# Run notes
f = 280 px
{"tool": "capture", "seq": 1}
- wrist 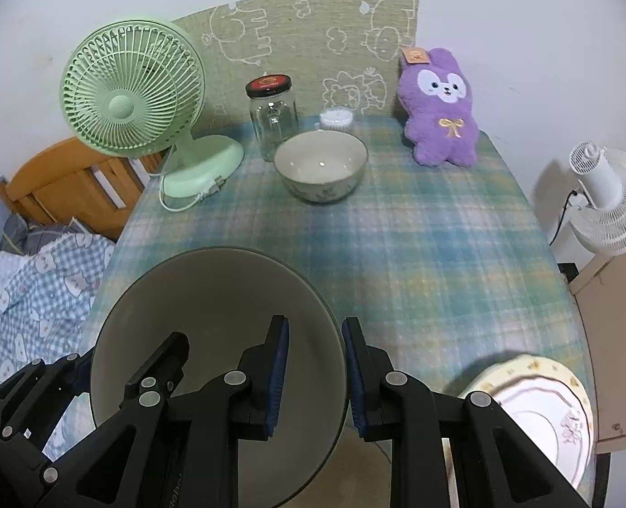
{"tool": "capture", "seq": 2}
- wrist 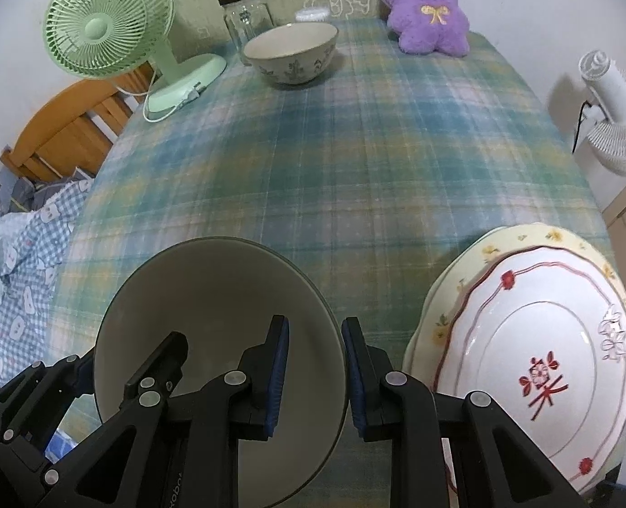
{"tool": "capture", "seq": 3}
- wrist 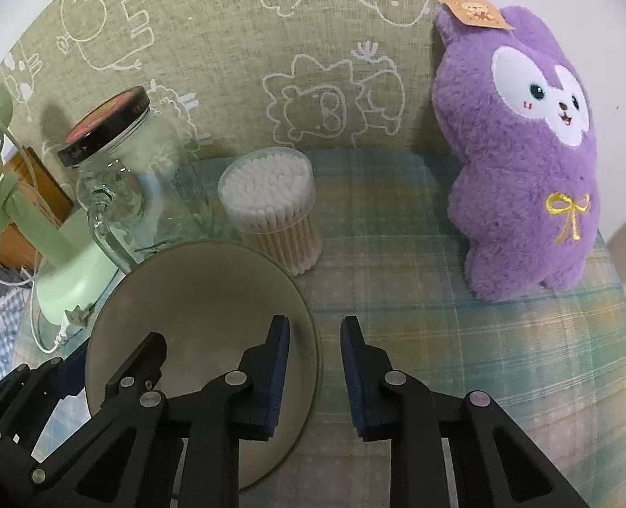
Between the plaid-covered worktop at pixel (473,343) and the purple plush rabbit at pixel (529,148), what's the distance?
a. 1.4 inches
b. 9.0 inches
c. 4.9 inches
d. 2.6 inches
c. 4.9 inches
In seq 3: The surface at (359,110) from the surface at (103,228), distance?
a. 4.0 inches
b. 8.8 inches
b. 8.8 inches
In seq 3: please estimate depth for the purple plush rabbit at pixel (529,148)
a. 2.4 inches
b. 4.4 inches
b. 4.4 inches
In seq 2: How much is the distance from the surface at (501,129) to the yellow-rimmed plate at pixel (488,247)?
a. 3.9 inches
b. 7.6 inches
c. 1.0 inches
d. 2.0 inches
b. 7.6 inches
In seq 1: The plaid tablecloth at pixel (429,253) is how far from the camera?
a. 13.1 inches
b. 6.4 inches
a. 13.1 inches
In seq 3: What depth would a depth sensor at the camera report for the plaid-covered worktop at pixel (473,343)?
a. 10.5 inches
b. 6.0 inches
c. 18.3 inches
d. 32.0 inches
b. 6.0 inches
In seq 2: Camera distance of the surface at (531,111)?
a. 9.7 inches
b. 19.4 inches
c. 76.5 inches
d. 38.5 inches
a. 9.7 inches
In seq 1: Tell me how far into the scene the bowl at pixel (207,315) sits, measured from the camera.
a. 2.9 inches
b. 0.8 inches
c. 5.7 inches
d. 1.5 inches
c. 5.7 inches
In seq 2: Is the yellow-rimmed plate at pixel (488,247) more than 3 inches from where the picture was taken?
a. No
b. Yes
b. Yes
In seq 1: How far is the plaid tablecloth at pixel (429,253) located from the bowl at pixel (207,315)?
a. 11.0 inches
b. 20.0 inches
a. 11.0 inches
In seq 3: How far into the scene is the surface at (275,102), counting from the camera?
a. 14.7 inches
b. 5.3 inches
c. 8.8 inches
c. 8.8 inches
